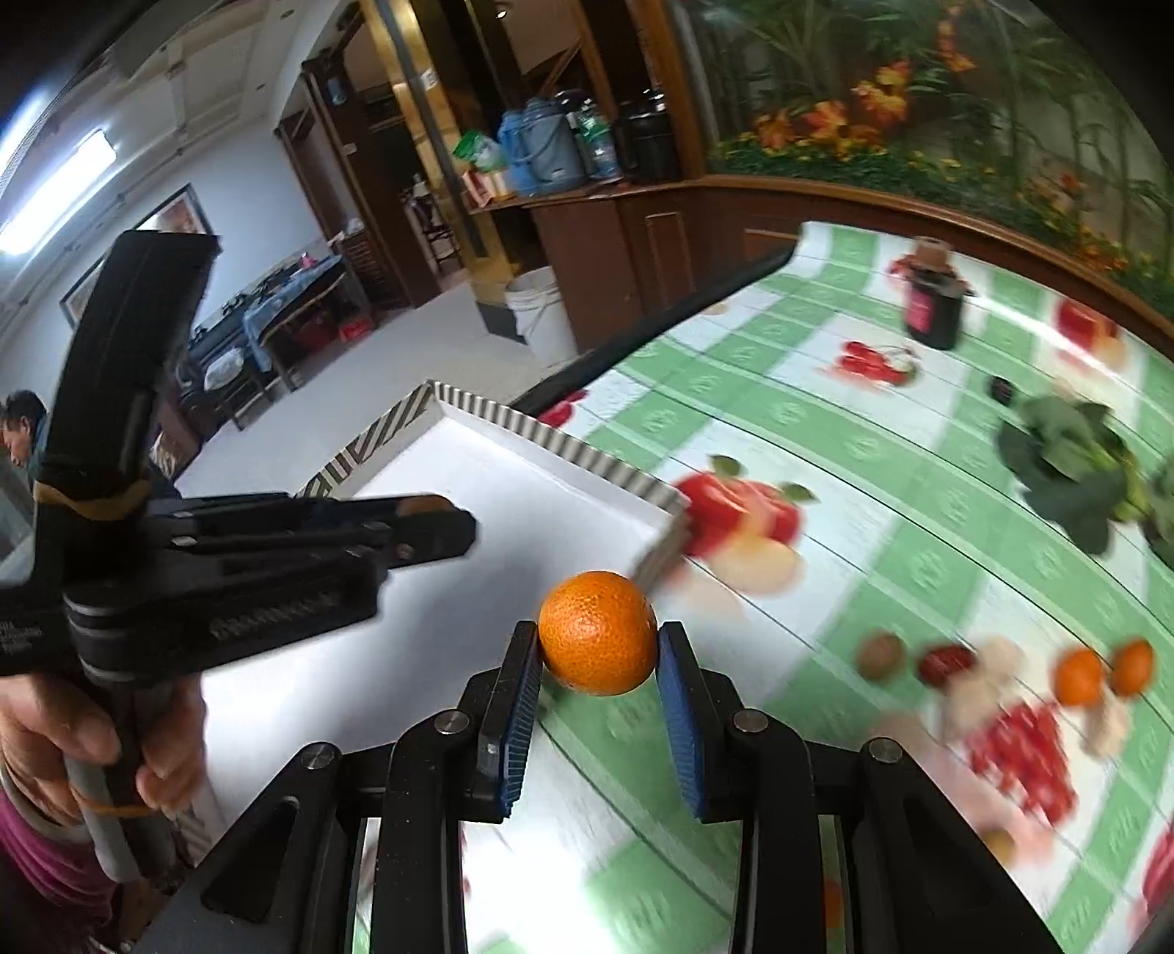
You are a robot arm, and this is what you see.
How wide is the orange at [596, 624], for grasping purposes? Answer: 3 centimetres
